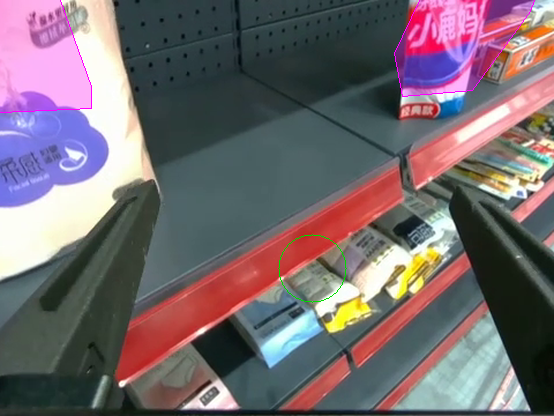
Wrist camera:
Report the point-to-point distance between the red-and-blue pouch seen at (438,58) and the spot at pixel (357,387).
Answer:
That's roughly 88.8 cm.
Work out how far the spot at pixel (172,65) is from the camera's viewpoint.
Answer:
That's 52.3 cm.
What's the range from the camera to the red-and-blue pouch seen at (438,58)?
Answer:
40.9 cm or so.
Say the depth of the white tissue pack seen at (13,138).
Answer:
Approximately 24.3 cm.
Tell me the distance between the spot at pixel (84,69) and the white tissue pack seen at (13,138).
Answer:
I get 6.3 cm.
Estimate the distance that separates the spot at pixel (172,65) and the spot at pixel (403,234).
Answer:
roughly 53.3 cm
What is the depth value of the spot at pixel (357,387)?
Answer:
101.9 cm.
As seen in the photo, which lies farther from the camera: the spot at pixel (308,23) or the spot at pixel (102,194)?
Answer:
The spot at pixel (308,23), it's more distant.
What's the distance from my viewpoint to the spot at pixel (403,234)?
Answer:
Depth: 77.5 cm.
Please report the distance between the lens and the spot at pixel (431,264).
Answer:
77.8 cm, roughly.
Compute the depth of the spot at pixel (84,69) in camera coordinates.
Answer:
Around 24.3 cm.
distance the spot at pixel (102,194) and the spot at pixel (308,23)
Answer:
approx 48.3 cm
